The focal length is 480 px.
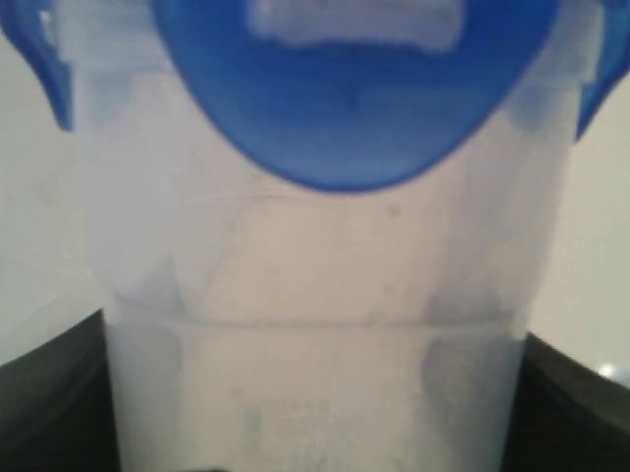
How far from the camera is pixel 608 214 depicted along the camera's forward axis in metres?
0.339

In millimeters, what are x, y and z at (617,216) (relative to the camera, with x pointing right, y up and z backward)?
(207, -2, -334)

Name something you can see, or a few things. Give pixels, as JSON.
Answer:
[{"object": "lid", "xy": [346, 99]}, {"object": "container", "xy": [315, 324]}]

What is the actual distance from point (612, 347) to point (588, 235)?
0.088 m

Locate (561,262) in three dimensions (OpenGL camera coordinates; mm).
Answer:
(169, -33, -333)

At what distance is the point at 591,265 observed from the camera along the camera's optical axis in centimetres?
31.9

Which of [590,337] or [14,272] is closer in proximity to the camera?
[590,337]

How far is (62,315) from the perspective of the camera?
0.465 m

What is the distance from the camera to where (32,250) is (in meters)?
0.458

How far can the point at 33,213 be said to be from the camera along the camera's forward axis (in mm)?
469

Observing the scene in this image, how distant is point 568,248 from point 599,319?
60mm

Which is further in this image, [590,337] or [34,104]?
[34,104]

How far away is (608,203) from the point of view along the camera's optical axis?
1.132 ft

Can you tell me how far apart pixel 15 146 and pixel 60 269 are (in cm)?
12.7

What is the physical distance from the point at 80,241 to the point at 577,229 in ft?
1.484

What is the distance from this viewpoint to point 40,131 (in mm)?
499

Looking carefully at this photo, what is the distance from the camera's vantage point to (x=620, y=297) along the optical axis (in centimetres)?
29.5
